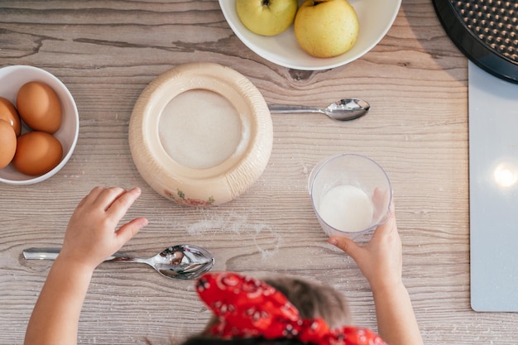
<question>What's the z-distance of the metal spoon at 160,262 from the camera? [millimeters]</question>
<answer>Approx. 855 mm</answer>
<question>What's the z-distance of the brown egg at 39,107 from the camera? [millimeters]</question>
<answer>Approx. 824 mm</answer>
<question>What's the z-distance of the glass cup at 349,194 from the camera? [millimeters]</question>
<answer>Approx. 848 mm</answer>
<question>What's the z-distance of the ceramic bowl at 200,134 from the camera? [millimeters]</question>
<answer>Approx. 847 mm</answer>
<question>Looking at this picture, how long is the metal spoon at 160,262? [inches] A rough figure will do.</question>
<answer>Approx. 8 in</answer>
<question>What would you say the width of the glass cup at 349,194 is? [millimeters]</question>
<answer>Approx. 82 mm</answer>
